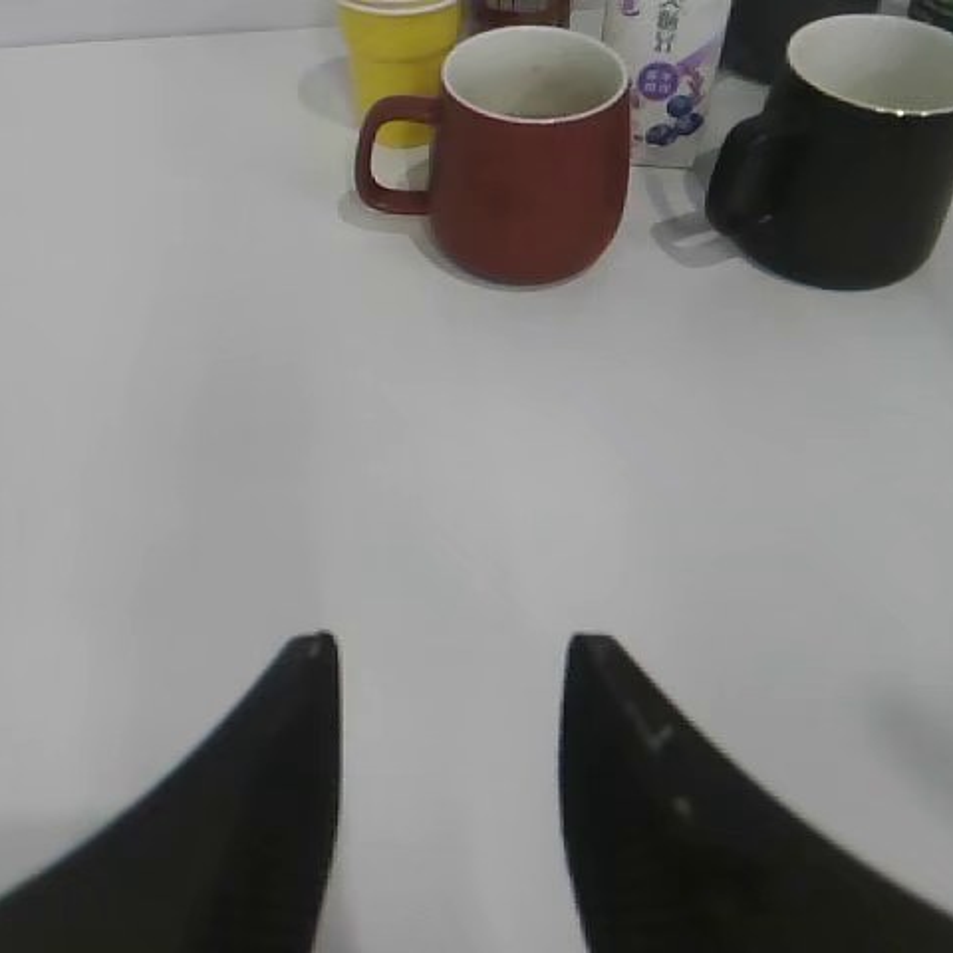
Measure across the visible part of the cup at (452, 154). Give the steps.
True size ≈ 12.0 cm
Edge pixels: (356, 154), (628, 154)
Apparent size = 628 - 356 = 272 px
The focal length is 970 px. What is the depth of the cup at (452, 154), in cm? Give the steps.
Depth = focal length * true size / apparent size = 970 * 12.0 / 272 = 42.8 cm
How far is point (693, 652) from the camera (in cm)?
31.3
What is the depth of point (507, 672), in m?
0.309
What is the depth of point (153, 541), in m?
0.345
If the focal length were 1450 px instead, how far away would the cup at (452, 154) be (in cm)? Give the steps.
Depth = focal length * true size / apparent size = 1450 * 12.0 / 272 = 64.0 cm
